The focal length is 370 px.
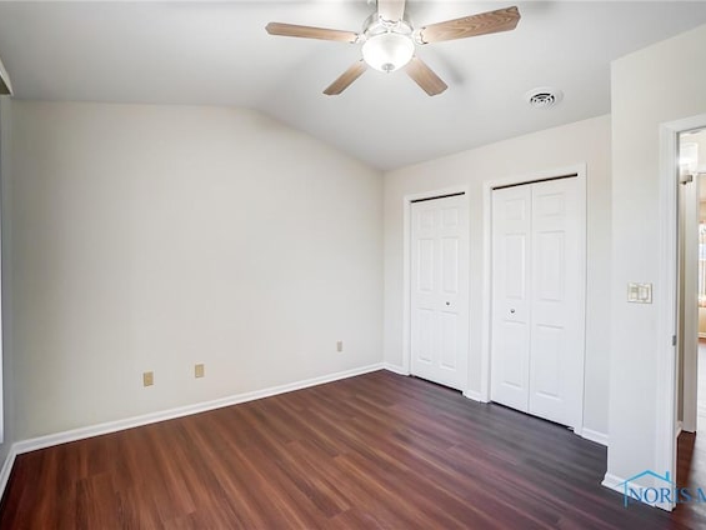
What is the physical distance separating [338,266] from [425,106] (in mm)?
1942

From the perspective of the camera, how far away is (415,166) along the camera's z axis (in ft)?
13.9

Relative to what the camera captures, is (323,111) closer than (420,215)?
Yes

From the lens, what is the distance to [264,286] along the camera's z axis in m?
3.74

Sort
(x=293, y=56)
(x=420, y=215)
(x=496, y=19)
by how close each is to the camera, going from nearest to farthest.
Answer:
1. (x=496, y=19)
2. (x=293, y=56)
3. (x=420, y=215)

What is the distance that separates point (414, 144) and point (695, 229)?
7.90 feet

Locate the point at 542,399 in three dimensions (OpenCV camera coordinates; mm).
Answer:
(1609, 1139, 3151)

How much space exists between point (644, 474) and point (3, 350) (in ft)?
13.2

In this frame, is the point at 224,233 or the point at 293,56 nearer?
the point at 293,56

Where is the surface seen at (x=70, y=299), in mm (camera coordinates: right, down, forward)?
(-2157, 263, 2869)

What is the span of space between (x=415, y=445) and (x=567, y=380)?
1.35 meters

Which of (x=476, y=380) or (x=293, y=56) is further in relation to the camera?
(x=476, y=380)

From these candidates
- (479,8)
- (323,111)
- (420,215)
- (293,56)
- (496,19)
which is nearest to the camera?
(496,19)

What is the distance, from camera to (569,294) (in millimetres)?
2986

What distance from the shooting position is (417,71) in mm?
2017

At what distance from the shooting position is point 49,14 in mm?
1968

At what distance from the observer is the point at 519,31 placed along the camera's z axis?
2147 millimetres

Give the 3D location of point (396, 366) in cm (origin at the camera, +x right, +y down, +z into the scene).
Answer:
(53, 123, 451)

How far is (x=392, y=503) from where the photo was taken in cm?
208

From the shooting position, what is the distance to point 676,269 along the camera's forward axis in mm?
2013

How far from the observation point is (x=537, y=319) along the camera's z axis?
3.20 meters

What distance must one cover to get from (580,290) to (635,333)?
0.81 metres

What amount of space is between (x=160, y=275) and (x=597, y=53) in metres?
3.52
